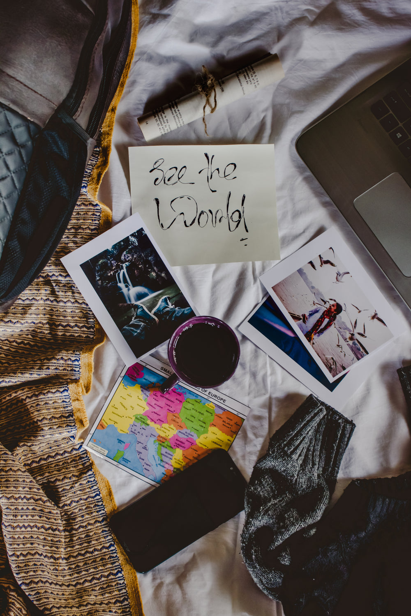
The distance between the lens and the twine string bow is 48.9 cm.
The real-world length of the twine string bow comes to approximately 7.8 cm.
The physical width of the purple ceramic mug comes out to 8.0 cm.
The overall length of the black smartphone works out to 16.0 cm.
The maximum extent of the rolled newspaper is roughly 17.4 cm.
